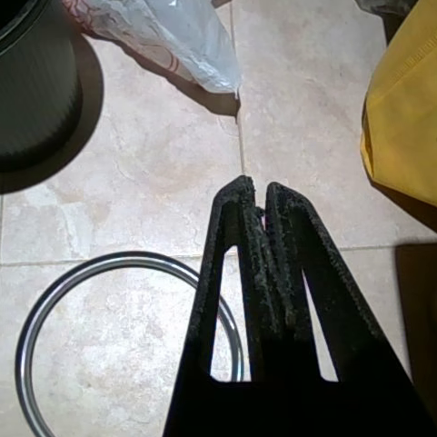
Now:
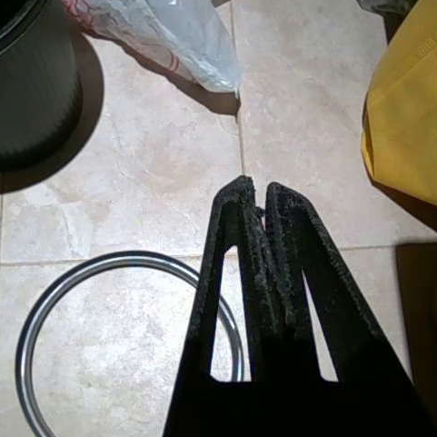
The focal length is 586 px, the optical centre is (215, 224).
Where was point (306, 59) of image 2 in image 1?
[306, 60]
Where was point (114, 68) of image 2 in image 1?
[114, 69]
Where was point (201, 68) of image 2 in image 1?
[201, 69]
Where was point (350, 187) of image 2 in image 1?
[349, 188]
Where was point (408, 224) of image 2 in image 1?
[407, 225]
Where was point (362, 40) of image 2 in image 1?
[361, 41]
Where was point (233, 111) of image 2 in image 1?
[232, 112]
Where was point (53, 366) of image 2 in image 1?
[52, 366]
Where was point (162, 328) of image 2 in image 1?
[161, 328]
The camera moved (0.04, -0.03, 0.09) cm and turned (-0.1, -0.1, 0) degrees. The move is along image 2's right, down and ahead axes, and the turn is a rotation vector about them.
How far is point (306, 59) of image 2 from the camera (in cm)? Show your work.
In image 1: (306, 60)
Lens distortion: small
Corrected for the turn = (306, 60) rotated by (0.1, 0.1, 0) degrees = (307, 59)
Parallax in x = 307 - 306 = 1 px, too small to triangulate
Estimated depth ~ 79.4 cm
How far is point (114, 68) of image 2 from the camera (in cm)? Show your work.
In image 1: (114, 69)
Lens distortion: small
Corrected for the turn = (114, 69) rotated by (0.1, 0.1, 0) degrees = (115, 68)
Parallax in x = 115 - 114 = 1 px, too small to triangulate
Estimated depth ~ 78.7 cm
